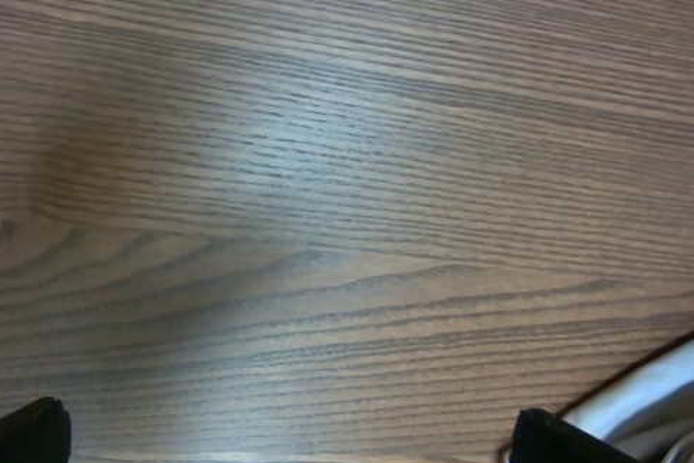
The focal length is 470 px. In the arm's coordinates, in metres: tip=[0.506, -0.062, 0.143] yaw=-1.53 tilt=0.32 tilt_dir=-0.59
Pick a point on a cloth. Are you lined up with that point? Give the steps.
Cloth: pixel (670, 414)
Spot straight below the gripper: (235, 268)
Offset right in the image ≈ 0.290 m
Offset up in the image ≈ -0.110 m
Image right, in the arm's axes = (cos(yaw), sin(yaw)) = (cos(-1.53), sin(-1.53)) = (0.041, -0.999)
Image up, in the arm's axes = (-sin(yaw), cos(yaw)) = (0.999, 0.041)
Move = offset right × image right + offset up × image up = 0.290 × (0.041, -0.999) + (-0.110) × (0.999, 0.041) = (-0.098, -0.294) m
New position = tip + move = (0.506, -0.062) + (-0.098, -0.294) = (0.408, -0.356) m
Length of the move = √((-0.098)² + (-0.294)²) = 0.310 m
Lined up (within 0.02 m)? 0.310 ≥ 0.02, so no
